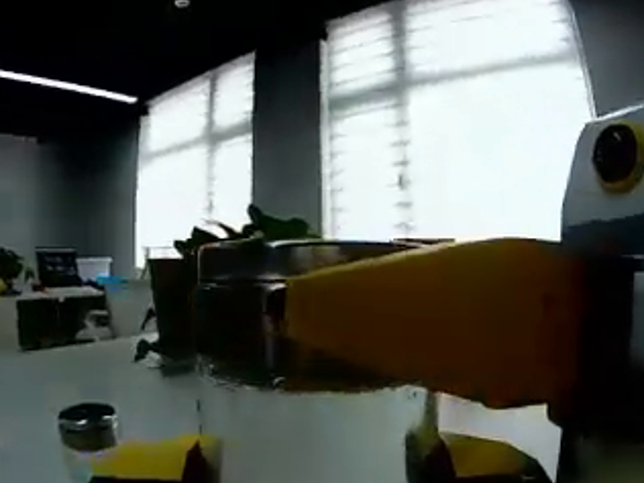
The distance from the camera to the small lidded jar at x=86, y=424 comes out to 0.28 meters.
The small lidded jar at x=86, y=424 lies at a distance from the surface at x=496, y=212 of about 2.24 meters.
Going straight from the surface at x=530, y=445 to the surface at x=365, y=35 covers 2.77 meters.
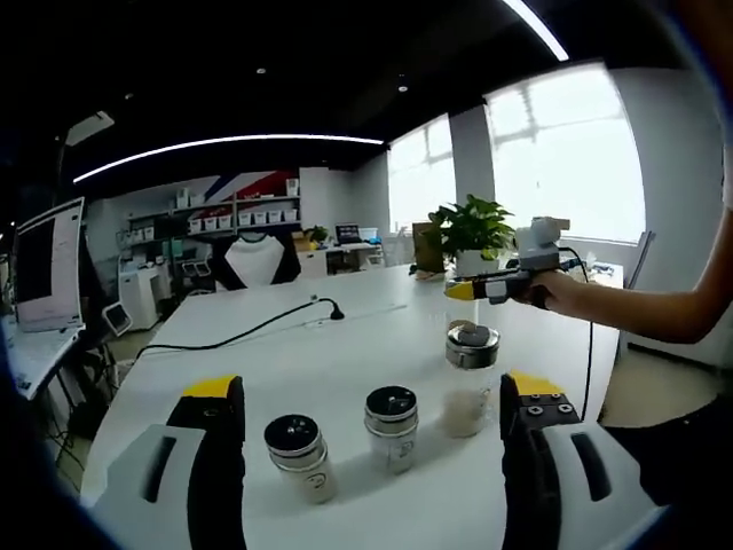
The distance from the camera to the surface at x=395, y=182 comes out to 4.15 meters.
The broad bench at x=343, y=345 lies at a distance from the dark metal lid at x=392, y=401 of about 0.30 meters.
Going straight from the surface at x=425, y=230 to the surface at x=395, y=182 covers 3.35 meters.
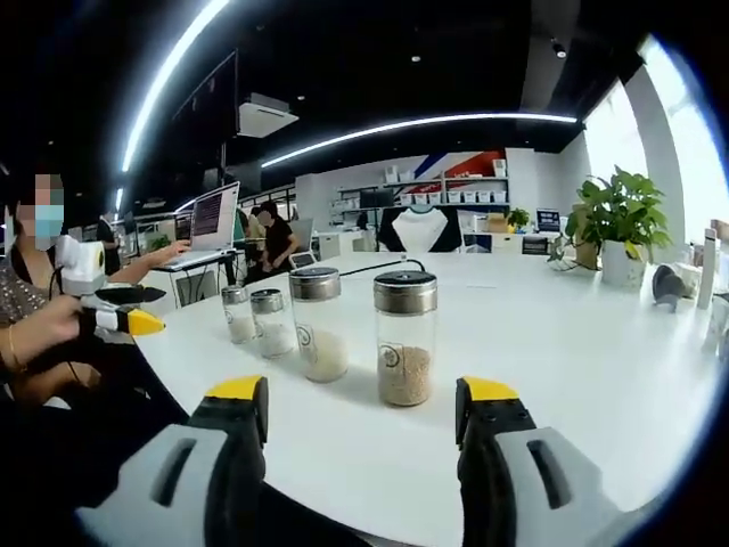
The distance from the camera to the surface at x=305, y=245 comes out to 2.37 meters.
The surface at x=272, y=272 lies at a distance from the surface at x=305, y=245 of about 0.44 meters.
Going straight from the surface at x=391, y=143 to the surface at x=517, y=279 covers 5.25 meters.
